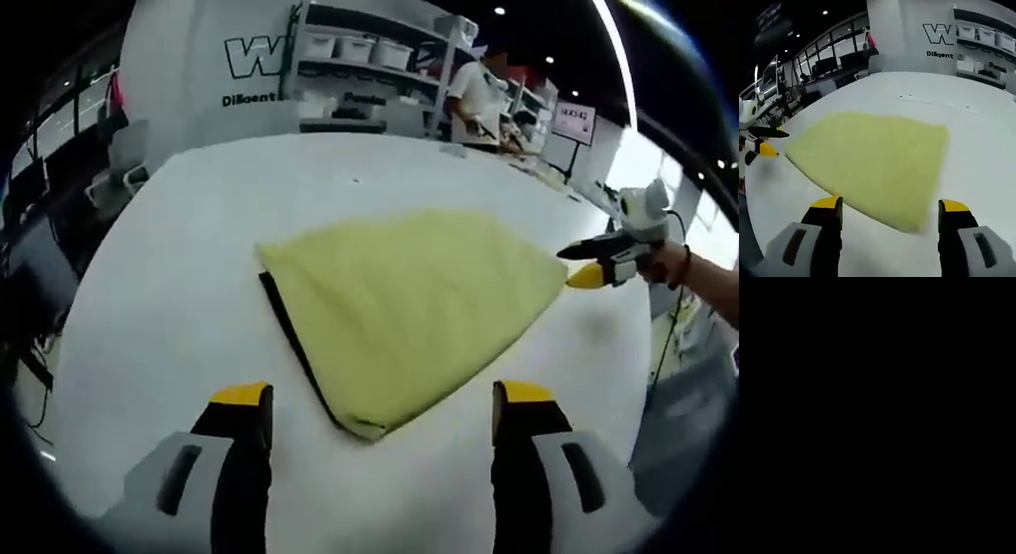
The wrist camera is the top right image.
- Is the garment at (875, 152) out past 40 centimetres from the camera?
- Nope
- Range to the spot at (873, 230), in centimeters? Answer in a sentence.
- That's 11 centimetres.
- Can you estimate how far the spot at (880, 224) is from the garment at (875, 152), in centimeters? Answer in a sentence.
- It's about 12 centimetres.
